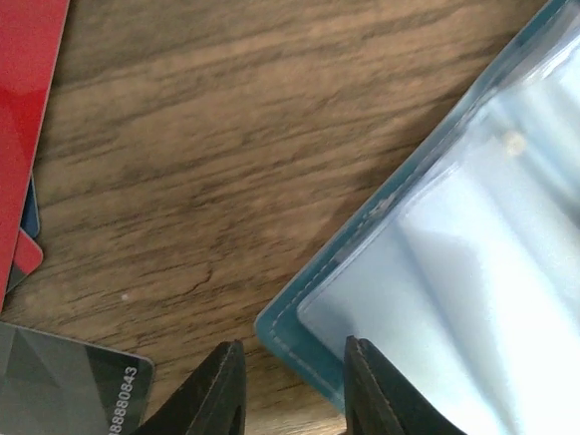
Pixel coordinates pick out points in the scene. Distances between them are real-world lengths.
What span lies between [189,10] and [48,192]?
5.7cm

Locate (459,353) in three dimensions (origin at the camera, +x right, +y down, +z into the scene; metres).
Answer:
(0.042, 0.034, 0.096)

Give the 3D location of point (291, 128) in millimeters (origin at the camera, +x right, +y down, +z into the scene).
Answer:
(0, -22, 99)

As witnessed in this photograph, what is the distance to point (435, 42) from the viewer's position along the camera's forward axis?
0.326 feet

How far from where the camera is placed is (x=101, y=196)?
9.7cm

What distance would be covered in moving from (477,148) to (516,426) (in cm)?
7.1

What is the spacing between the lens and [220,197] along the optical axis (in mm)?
98

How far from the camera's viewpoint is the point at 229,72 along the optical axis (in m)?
0.10

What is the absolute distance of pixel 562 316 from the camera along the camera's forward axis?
0.311ft

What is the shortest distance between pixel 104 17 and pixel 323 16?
54mm

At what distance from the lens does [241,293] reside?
0.328ft

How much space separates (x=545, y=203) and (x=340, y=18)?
0.223 ft

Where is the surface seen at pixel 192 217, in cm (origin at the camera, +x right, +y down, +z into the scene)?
(-2.4, 0.0, 9.8)

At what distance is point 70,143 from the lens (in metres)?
0.10

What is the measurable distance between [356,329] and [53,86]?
9.5cm

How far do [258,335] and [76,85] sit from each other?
7.7 cm

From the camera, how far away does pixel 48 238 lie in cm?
9.7

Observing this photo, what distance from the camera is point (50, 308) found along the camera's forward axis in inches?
3.85
